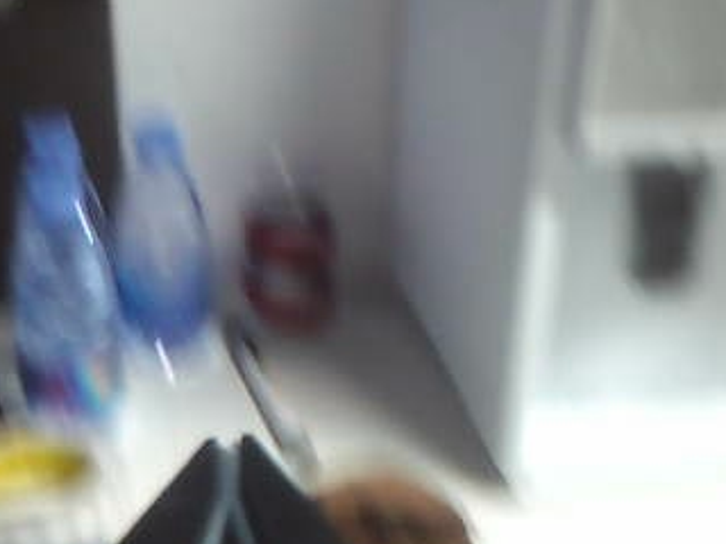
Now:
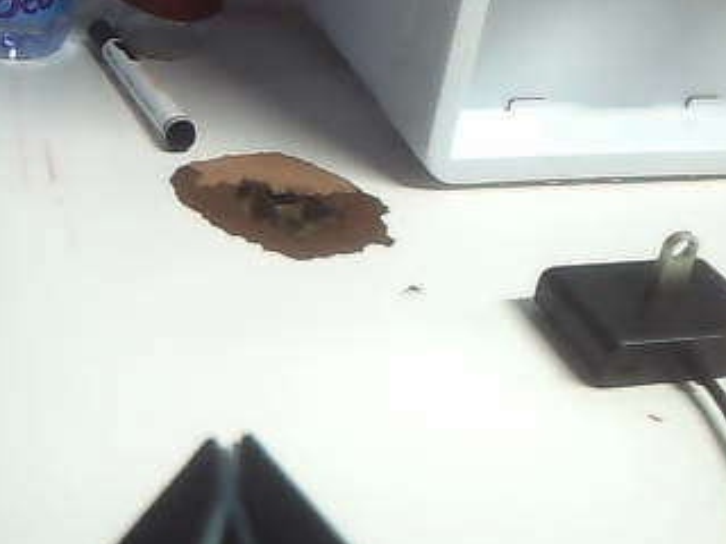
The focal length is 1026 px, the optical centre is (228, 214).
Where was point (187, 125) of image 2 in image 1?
[308, 444]
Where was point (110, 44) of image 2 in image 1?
[242, 346]
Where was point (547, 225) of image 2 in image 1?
[613, 533]
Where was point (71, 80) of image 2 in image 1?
[213, 390]
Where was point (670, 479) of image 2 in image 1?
out of view
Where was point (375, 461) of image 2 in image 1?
out of view
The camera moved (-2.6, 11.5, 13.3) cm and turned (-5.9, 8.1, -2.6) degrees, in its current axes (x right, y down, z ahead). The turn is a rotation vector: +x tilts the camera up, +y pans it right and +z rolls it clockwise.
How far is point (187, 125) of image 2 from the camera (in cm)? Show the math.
Same point in image 1: (308, 444)
Lens distortion: small
With the camera's turn undone = (308, 444) rotated by (5.9, -8.1, 2.6) degrees = (155, 335)
Disparity in y = 335 - 125 = 210 px
Pixels from centre = 335 - 214 = 121 px
Depth = (focal length * move down - pixels from centre * move ahead) / disparity = (1026 * 11.5 - 121 * 13.3) / 210 = (11799 - 1609.3) / 210 = 10189.7 / 210 = 48.5 cm
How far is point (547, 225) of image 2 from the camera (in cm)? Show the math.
Same point in image 1: (613, 533)
Lens distortion: small
With the camera's turn undone = (613, 533) rotated by (5.9, -8.1, 2.6) degrees = (436, 423)
Disparity in y = 423 - 225 = 198 px
Pixels from centre = 423 - 214 = 209 px
Depth = (focal length * move down - pixels from centre * move ahead) / disparity = (1026 * 11.5 - 209 * 13.3) / 198 = (11799 - 2779.7) / 198 = 9019.3 / 198 = 45.6 cm
